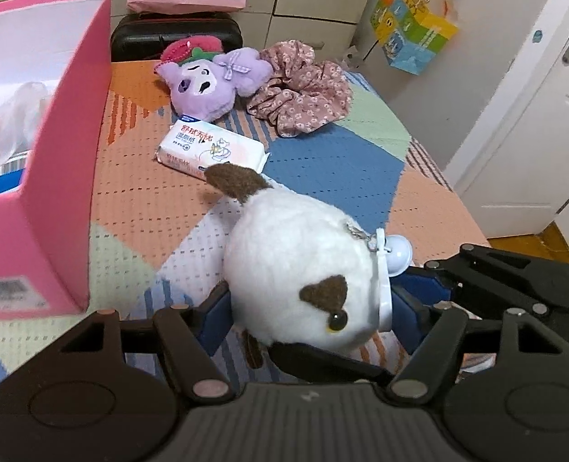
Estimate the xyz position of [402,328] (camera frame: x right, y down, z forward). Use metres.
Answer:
(0.043, 0.037, 0.118)

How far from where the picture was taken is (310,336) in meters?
0.130

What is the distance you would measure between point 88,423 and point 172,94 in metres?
0.299

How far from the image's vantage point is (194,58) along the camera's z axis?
302 mm

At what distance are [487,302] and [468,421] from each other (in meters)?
0.109

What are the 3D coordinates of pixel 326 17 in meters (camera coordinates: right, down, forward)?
(0.137, -0.735, 0.997)

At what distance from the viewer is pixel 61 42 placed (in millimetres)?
255

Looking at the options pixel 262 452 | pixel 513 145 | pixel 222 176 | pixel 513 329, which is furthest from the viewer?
pixel 513 145

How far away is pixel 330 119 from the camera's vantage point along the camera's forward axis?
29.5 centimetres

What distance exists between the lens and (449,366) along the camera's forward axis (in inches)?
2.59

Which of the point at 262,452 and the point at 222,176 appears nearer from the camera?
the point at 262,452

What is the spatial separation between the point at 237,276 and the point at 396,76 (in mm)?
1012

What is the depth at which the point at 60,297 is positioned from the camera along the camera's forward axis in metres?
0.148

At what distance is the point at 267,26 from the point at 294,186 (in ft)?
3.037

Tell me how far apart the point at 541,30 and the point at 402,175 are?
23.35 inches

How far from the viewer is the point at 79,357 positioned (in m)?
0.064

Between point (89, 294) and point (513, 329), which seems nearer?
point (513, 329)

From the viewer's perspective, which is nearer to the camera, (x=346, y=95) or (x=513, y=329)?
(x=513, y=329)

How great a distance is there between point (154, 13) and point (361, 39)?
2.422 feet

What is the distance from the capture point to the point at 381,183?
30.3 centimetres

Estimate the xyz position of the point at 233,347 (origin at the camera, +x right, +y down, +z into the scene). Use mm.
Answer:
(-30, 67, 186)

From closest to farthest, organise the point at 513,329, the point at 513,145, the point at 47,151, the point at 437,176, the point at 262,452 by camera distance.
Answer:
the point at 262,452, the point at 513,329, the point at 47,151, the point at 437,176, the point at 513,145

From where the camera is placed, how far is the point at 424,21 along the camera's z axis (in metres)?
0.650
